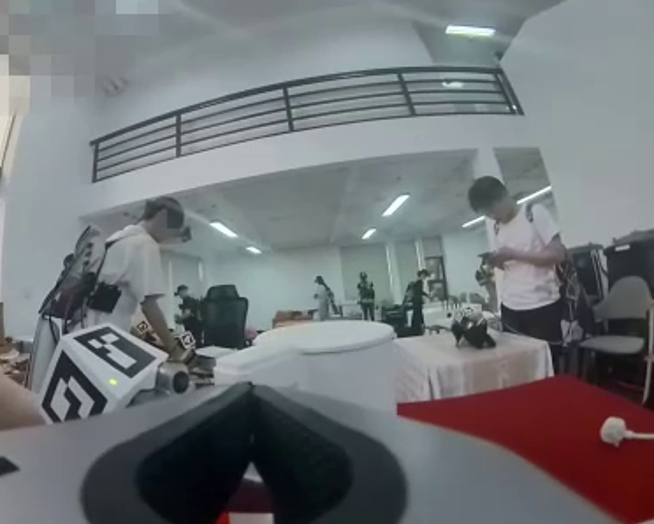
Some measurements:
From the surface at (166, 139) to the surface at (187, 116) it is 1.4ft.
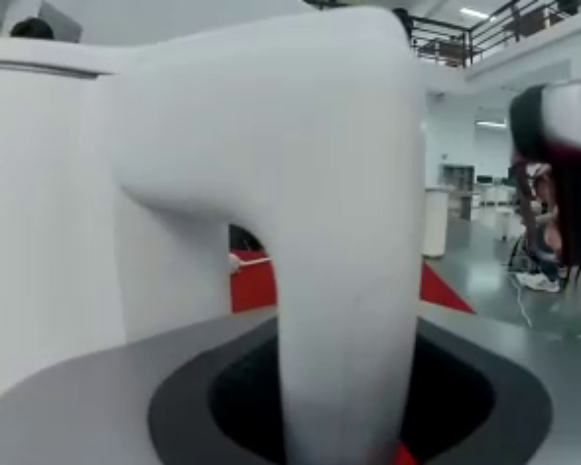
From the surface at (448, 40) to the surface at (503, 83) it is 4.8ft.
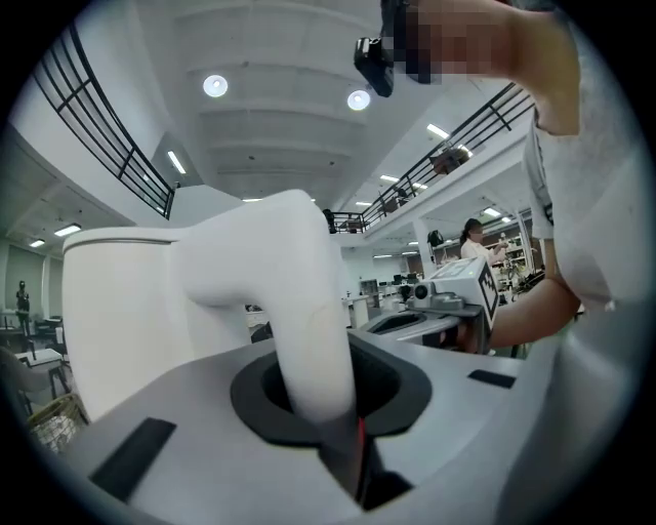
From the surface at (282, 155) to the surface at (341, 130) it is 6.4ft.
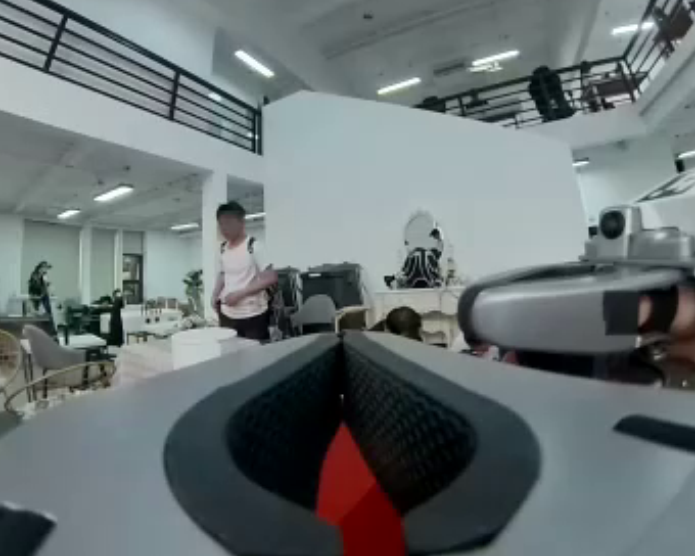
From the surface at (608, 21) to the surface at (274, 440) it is 20.8ft.
